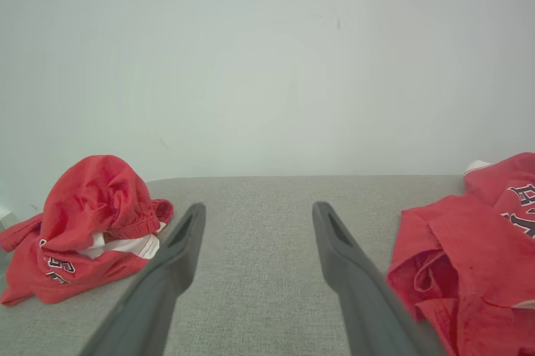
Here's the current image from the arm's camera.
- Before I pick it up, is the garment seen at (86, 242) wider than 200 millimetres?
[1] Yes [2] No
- [2]
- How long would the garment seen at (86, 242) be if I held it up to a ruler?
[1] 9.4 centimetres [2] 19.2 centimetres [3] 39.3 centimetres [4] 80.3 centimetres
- [2]
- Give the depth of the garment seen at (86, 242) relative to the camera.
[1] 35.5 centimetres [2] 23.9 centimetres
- [2]
